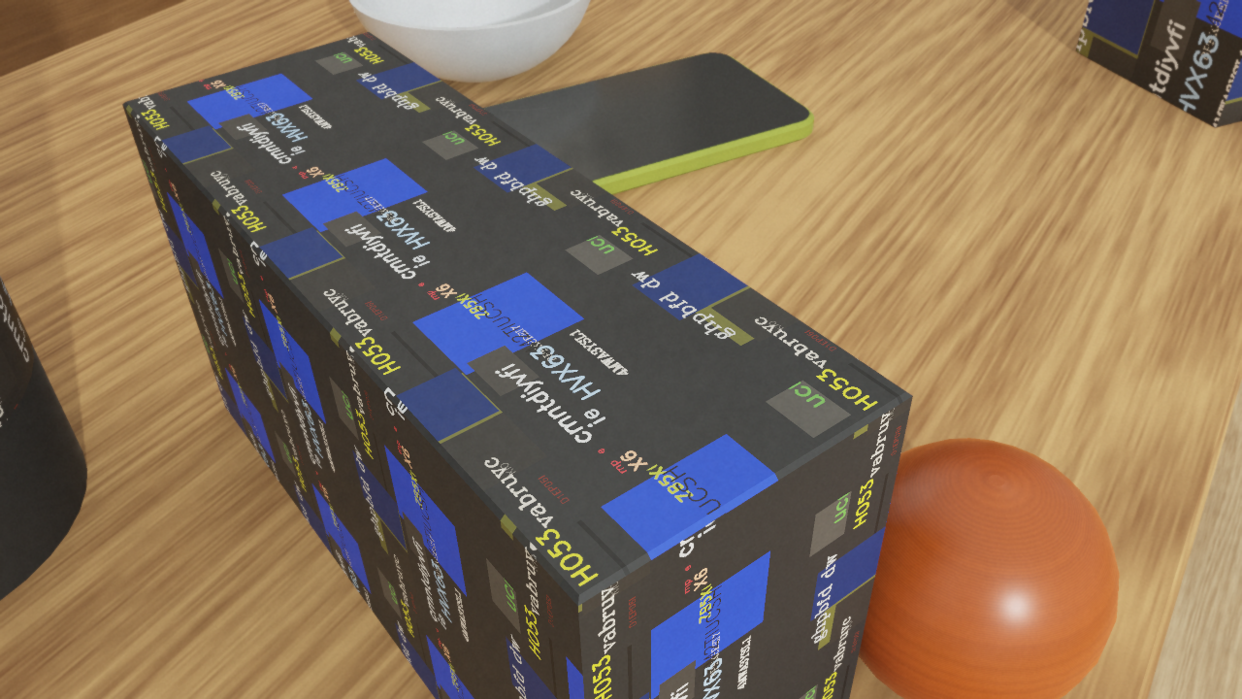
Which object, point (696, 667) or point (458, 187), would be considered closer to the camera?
point (696, 667)

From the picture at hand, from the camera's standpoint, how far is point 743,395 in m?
0.164

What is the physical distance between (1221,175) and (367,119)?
325 mm

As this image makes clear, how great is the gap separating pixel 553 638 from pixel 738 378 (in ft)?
0.161

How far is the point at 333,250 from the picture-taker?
0.197m

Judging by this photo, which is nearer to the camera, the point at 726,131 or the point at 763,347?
the point at 763,347

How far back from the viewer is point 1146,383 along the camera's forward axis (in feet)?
1.015

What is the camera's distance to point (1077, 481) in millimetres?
280

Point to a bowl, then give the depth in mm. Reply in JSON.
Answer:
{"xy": [473, 45], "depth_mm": 431}

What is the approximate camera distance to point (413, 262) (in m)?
0.194

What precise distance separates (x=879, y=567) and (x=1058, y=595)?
3.2 centimetres

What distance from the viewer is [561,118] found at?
0.425m

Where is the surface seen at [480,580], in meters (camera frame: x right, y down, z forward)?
(-0.022, 0.036, 0.166)

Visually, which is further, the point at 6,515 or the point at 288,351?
the point at 6,515

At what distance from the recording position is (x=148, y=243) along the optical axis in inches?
14.79

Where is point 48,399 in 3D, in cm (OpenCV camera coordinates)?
(-14.4, 1.3, 26.8)

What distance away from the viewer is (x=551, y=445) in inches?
6.17

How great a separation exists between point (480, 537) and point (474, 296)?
47 millimetres
